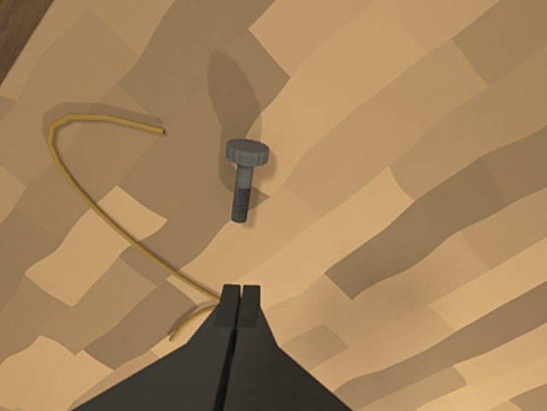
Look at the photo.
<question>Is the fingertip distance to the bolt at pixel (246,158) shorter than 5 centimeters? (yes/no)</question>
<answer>No</answer>
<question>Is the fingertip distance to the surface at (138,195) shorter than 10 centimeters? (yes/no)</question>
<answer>No</answer>
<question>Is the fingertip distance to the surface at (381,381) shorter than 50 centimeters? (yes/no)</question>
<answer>Yes</answer>
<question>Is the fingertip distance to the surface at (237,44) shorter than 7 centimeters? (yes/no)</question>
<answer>No</answer>
